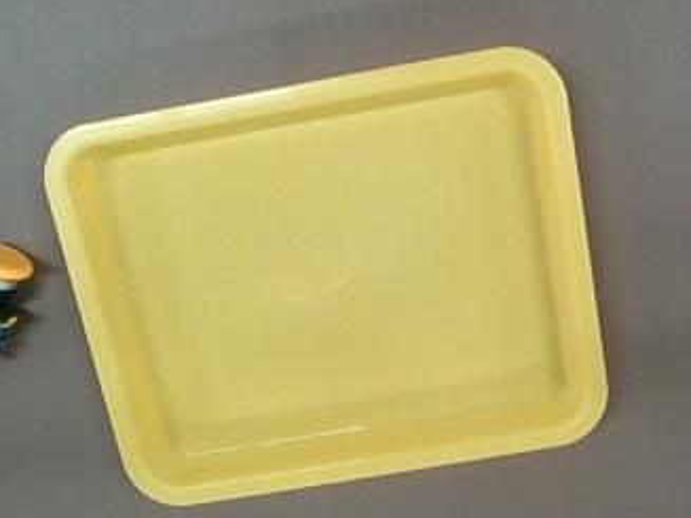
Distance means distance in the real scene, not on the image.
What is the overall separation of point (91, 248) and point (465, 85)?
263 millimetres

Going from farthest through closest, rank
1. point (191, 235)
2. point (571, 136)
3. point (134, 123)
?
1. point (191, 235)
2. point (134, 123)
3. point (571, 136)

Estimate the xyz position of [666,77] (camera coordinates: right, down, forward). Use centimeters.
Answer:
(20.6, -11.7, 50.6)

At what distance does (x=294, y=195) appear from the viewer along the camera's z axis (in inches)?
21.70

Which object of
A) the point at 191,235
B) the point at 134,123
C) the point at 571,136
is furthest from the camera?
the point at 191,235

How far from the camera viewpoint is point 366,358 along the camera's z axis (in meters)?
0.571

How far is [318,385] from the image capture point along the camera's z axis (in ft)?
1.901

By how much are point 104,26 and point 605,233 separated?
352 millimetres

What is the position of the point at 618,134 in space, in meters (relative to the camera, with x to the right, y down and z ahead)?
(0.178, -0.081, 0.517)

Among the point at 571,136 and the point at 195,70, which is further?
the point at 195,70

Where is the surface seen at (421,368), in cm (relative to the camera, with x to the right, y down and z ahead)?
(5.4, 7.7, 56.8)

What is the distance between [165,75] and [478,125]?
0.205 meters

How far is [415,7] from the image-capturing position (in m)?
0.518

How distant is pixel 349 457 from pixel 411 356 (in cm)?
8.2

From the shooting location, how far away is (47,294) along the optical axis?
0.590m

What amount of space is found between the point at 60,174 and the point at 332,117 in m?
0.174

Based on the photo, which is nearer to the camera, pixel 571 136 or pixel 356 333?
pixel 571 136

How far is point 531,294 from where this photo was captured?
54.7 cm

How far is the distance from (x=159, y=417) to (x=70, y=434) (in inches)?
2.68

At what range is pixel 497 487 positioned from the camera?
57.8cm

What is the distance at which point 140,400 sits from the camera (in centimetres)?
57.9

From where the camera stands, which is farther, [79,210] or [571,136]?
[79,210]

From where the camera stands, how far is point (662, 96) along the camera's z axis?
509mm
